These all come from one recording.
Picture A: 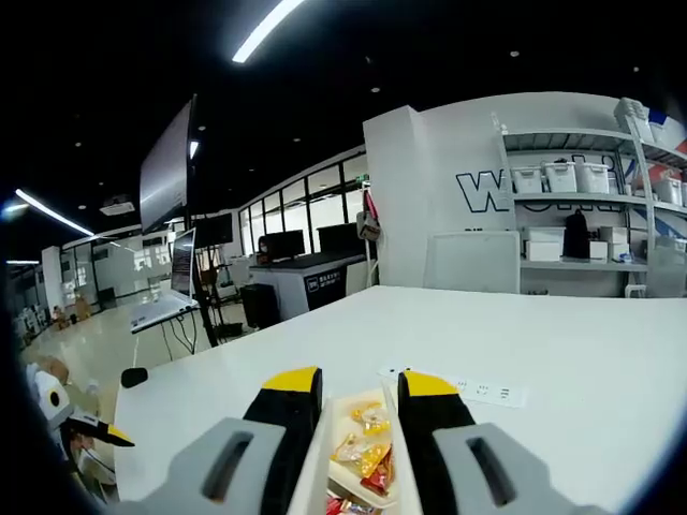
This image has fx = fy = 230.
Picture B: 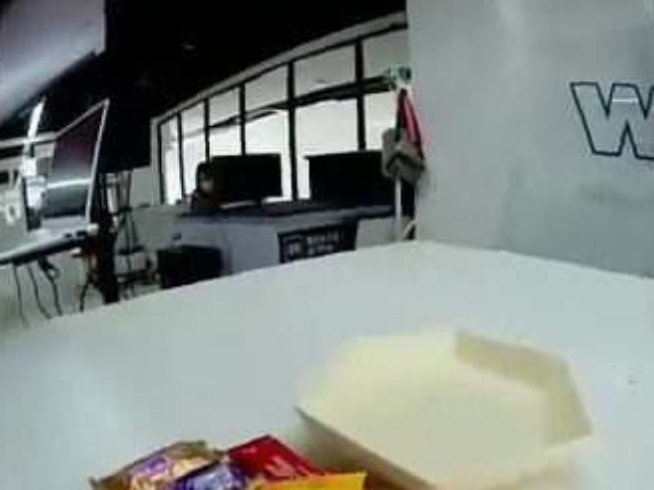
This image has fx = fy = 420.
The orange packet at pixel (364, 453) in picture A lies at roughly 20.2 centimetres from the camera.
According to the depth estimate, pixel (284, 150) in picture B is 451.5 centimetres from the camera.
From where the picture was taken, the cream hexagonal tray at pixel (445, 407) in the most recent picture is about 29.8 centimetres away.
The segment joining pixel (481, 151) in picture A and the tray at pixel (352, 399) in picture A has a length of 252.4 centimetres.
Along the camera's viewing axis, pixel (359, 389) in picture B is 31.6 centimetres out.
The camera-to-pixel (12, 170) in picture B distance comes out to 487.8 centimetres.
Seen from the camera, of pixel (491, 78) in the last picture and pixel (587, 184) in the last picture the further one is pixel (491, 78) in the last picture.
